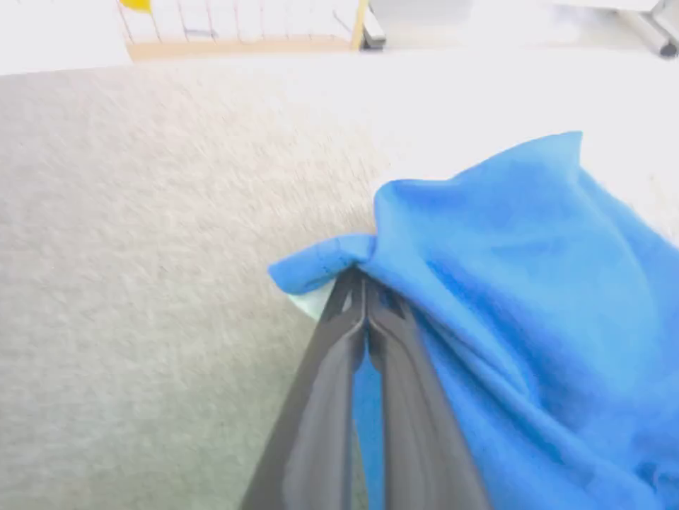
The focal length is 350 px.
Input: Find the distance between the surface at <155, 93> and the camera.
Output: 21.2 cm
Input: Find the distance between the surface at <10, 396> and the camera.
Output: 12.7 cm
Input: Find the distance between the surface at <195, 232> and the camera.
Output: 17.0 cm
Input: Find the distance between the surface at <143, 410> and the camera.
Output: 13.4 cm
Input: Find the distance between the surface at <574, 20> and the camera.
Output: 103.4 cm
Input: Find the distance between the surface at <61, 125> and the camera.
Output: 18.7 cm
